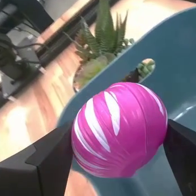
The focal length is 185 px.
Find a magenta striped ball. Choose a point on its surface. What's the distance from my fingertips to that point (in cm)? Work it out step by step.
Where the fingertips would meet: pixel (118, 126), depth ≈ 10.9 cm
Magenta striped ball: pixel (120, 128), depth ≈ 8.0 cm
Ahead = object depth − fingertip depth = 8.0 − 10.9 = -2.9 cm
Right of the fingertips ≈ -0.2 cm
Down from the fingertips ≈ -0.4 cm
Distance = √(ahead² + right² + down²) = √((-2.9)² + (-0.2)² + (-0.4)²) = 2.9 cm
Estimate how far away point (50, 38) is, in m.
0.497
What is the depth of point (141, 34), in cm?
35.0
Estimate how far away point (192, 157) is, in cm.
7.5
